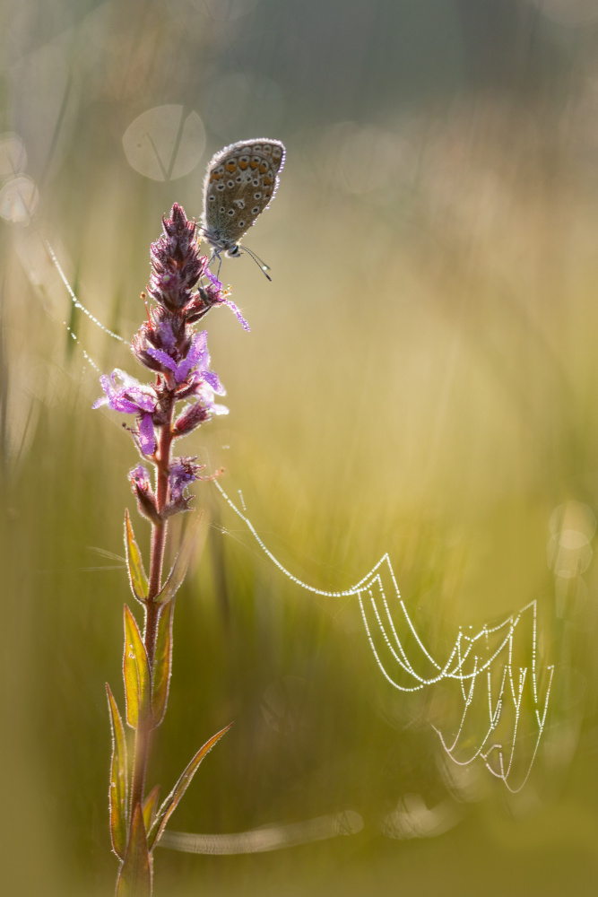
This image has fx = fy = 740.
<question>Estimate the camera's range to the green stem located at (151, 605). (in cm)</question>
<answer>Somewhere near 8.1 centimeters.</answer>
<question>Work out how far the green stem located at (151, 605) is from the purple flower located at (176, 262). (in cm)</question>
<answer>Estimated: 3.9 centimeters.</answer>
<question>Estimate depth: the purple flower located at (176, 262). (in cm)</question>
<answer>Roughly 8.5 centimeters.</answer>
<question>What's the depth to the blurred grass blade located at (265, 835) in cm?</question>
<answer>Somewhere near 10.1 centimeters.</answer>
<question>Please report the distance between the lens and the butterfly located at (239, 193). (in cm)</question>
<answer>Roughly 10.2 centimeters from the viewpoint.</answer>
<question>When you look at this photo, can you tell me which of the two, the spot at pixel (395, 668) or the green leaf located at (118, 781), is positioned farther away from the camera that took it?</question>
<answer>The more distant is the spot at pixel (395, 668).</answer>
